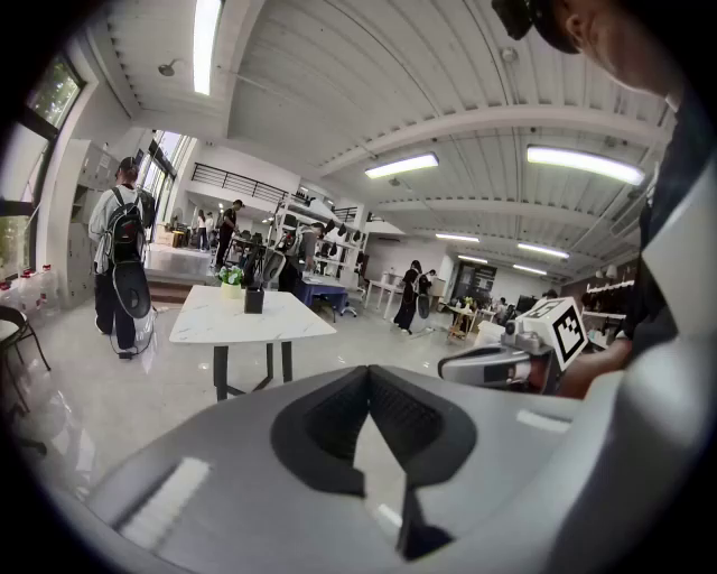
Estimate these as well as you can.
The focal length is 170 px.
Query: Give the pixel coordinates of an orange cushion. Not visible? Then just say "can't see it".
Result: can't see it
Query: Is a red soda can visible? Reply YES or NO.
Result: NO.
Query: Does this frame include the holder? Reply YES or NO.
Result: YES.
